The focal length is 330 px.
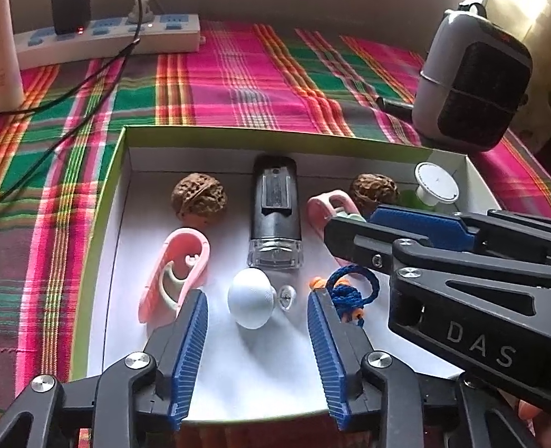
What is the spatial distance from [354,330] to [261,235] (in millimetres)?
73

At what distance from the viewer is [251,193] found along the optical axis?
0.175 meters

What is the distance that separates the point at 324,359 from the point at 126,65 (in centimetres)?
31.3

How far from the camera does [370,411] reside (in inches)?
2.56

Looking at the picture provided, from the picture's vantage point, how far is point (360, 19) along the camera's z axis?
0.484 meters

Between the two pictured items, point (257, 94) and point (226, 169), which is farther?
point (257, 94)

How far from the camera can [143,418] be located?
63mm

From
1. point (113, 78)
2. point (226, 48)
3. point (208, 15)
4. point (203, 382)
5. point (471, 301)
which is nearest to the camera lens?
point (471, 301)

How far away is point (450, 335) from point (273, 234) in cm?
9.6

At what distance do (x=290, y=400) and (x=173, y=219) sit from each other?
10.9 centimetres

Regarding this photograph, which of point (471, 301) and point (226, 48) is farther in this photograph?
point (226, 48)

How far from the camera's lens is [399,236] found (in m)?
0.120

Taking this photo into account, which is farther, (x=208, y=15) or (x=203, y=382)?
(x=208, y=15)

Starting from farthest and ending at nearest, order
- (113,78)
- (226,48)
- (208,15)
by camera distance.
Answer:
1. (208,15)
2. (226,48)
3. (113,78)

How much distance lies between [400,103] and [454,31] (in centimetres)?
10.6

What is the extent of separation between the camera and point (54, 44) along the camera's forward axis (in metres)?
0.249

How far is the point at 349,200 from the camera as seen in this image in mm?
176

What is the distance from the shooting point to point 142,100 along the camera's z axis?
0.769ft

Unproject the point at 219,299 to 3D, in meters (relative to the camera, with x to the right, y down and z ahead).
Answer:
(-0.026, 0.036, 0.149)

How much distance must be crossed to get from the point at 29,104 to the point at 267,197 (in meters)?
0.239

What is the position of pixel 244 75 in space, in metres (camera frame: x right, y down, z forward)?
(-0.029, -0.144, 0.292)

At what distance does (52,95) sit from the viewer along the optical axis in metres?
0.228

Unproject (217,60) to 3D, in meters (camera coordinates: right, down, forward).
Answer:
(-0.059, -0.171, 0.306)
